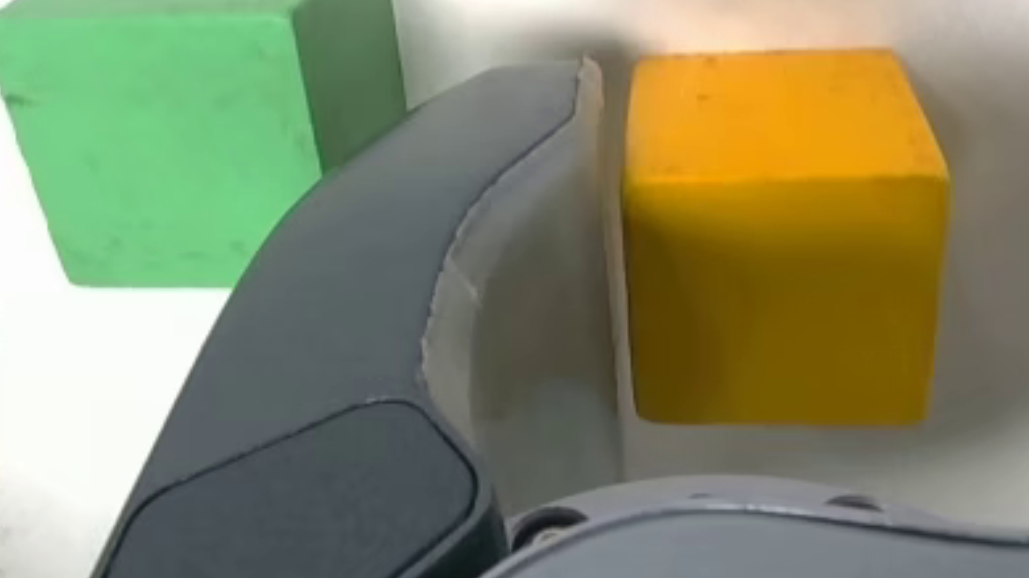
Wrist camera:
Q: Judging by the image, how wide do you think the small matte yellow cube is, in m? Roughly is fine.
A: approx. 0.04 metres
